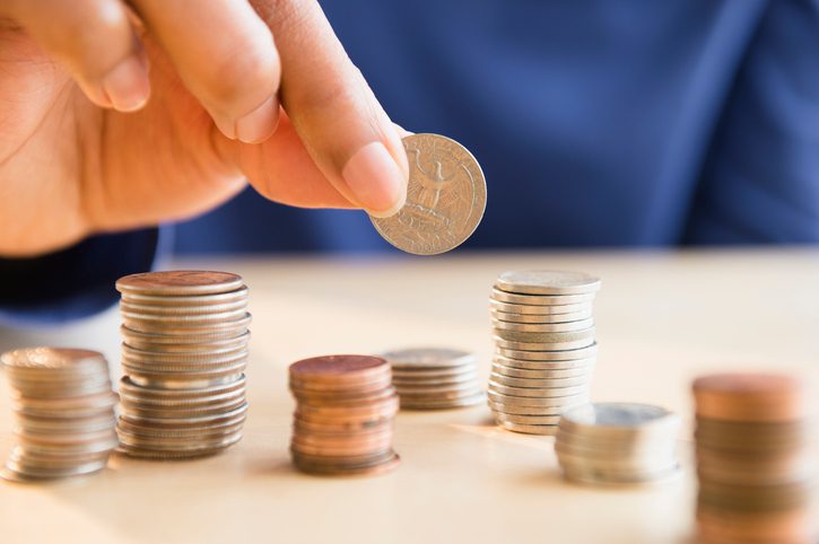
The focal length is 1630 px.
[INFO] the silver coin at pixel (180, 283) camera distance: 12.2 in.
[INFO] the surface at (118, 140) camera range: 16.6 in.
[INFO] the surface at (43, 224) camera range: 16.9 in.
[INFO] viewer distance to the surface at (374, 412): 11.8 in.
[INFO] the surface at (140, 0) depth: 11.6 in.
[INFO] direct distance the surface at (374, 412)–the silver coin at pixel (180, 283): 1.8 in.
